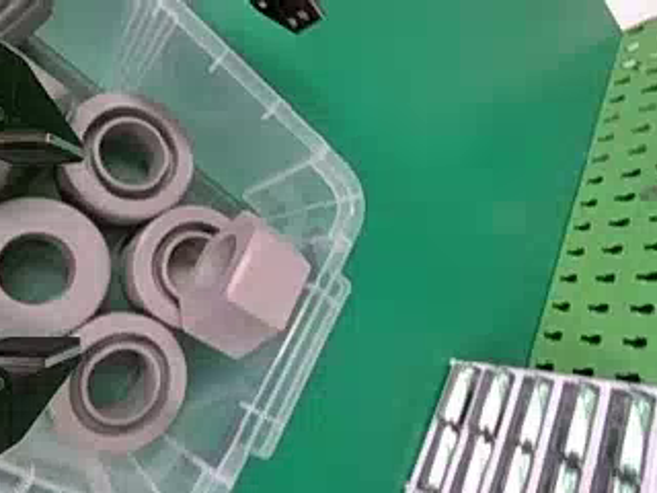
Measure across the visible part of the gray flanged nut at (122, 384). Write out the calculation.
Real size ≈ 9.5 cm
Opposite edges: (101, 448), (146, 316)
Apparent size = √((146 − 101)² + (448 − 316)²) = 139 px
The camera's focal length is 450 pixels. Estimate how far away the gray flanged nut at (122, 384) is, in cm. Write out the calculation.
Distance from the camera = focal length × real size ÷ apparent size = 450 × 9.5 ÷ 139 = 30.8 cm
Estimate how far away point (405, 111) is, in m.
0.573
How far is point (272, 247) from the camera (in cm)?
29.1
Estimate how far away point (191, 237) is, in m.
0.356
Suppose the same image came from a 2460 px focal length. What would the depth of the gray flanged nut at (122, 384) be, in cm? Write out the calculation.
Distance from the camera = focal length × real size ÷ apparent size = 2460 × 9.5 ÷ 139 = 168.1 cm
